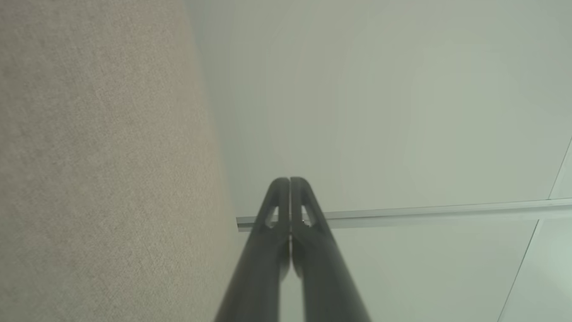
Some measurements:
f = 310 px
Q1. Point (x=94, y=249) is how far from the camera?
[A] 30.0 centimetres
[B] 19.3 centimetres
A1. B

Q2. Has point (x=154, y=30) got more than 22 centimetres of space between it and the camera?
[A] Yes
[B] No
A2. A

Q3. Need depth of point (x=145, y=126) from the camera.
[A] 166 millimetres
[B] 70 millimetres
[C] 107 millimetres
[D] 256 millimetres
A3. D

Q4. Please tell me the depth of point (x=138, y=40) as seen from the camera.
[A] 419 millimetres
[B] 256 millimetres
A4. B

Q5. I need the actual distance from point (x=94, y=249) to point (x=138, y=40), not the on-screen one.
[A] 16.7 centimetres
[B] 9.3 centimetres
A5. A

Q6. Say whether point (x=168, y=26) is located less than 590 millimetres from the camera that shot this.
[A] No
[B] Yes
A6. B

